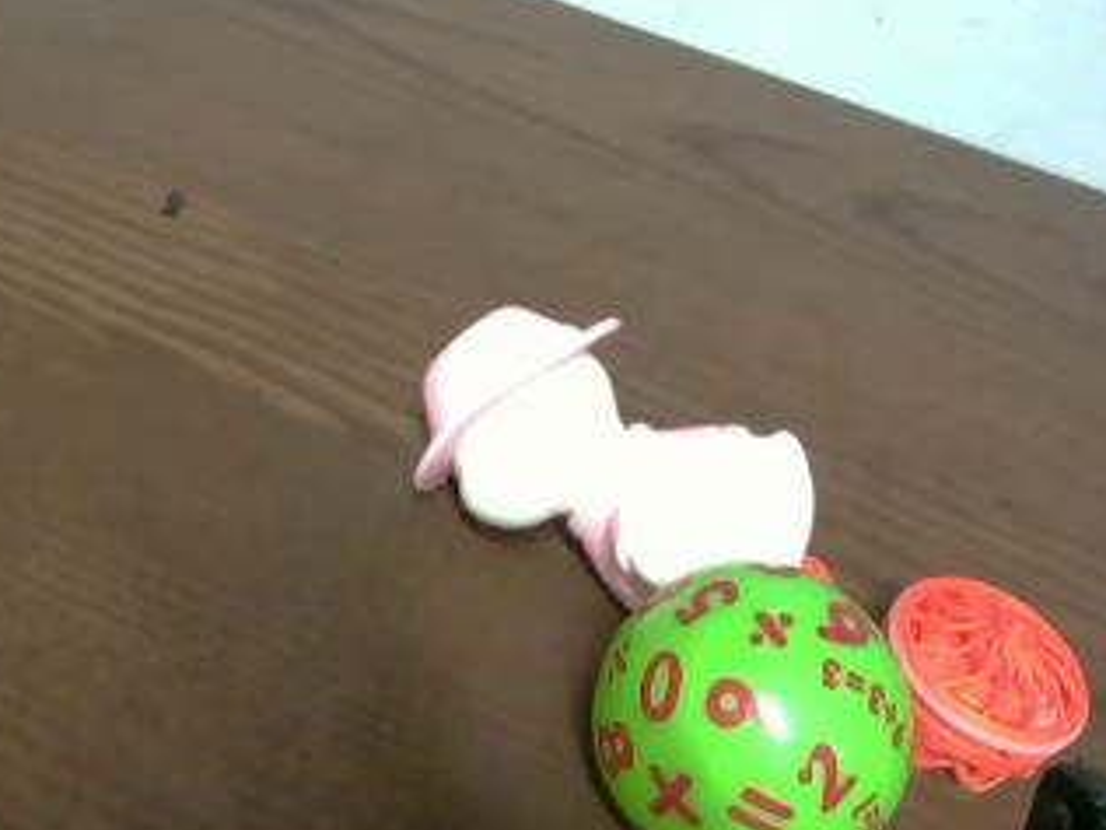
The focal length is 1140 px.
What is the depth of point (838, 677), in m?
0.216
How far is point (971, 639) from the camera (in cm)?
28.8
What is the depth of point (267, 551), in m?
0.289
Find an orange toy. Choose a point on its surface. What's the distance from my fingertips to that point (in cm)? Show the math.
Where the fingertips would meet: pixel (447, 828), depth ≈ 9.5 cm
Orange toy: pixel (999, 688), depth ≈ 27.8 cm
Ahead = object depth - fingertip depth = 27.8 - 9.5 = 18.3 cm
Right of the fingertips ≈ 13.4 cm
Down from the fingertips ≈ 3.1 cm
Straight-line distance = sqrt(ahead^2 + right^2 + down^2) = sqrt(18.3^2 + 13.4^2 + 3.1^2) = 22.9 cm
